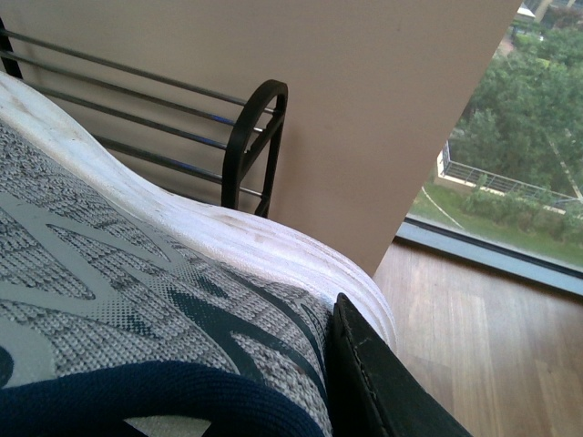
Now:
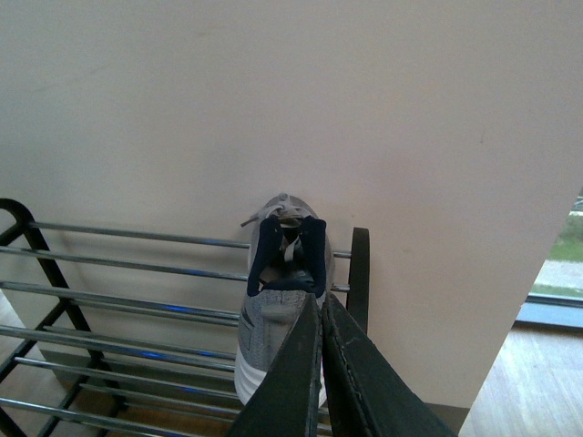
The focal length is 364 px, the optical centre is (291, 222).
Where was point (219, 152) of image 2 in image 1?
[221, 39]
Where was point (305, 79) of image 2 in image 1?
out of view
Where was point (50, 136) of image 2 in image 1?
out of view
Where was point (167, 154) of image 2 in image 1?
[163, 28]
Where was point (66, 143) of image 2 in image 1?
out of view
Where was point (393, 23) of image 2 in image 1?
out of view
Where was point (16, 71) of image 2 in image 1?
out of view
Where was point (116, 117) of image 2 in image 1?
out of view
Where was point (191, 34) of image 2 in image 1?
out of view
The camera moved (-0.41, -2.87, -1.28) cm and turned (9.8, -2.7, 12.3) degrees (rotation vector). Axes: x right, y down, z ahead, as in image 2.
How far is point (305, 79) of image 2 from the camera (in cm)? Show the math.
Same point in image 1: out of view, so can't triangulate
Depth: about 39.9 cm
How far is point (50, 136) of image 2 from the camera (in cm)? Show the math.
Same point in image 1: out of view, so can't triangulate
Depth: about 48.2 cm
